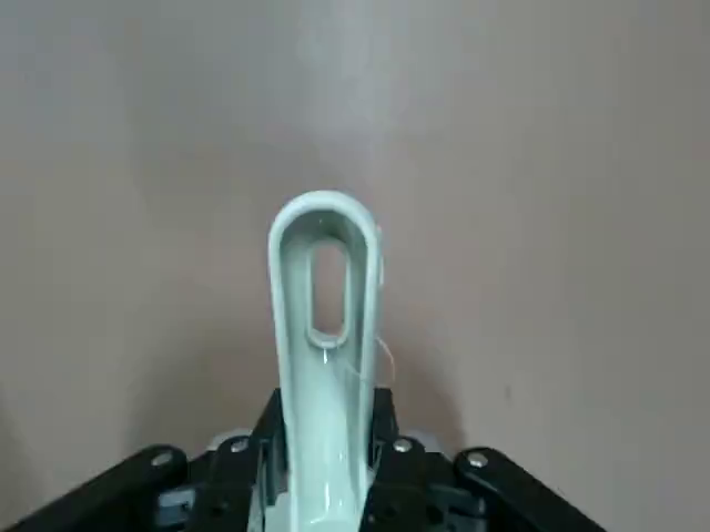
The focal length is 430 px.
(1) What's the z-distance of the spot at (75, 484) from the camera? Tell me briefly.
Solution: The spot at (75, 484) has a depth from the camera of 28.6 cm.
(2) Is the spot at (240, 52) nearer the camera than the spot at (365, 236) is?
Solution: no
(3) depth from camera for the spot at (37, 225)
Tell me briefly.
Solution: The spot at (37, 225) is at a depth of 27.2 cm.
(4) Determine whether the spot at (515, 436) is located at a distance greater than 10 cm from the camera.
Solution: yes
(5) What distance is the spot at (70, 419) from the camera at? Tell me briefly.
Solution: The camera is separated from the spot at (70, 419) by 28.3 cm.
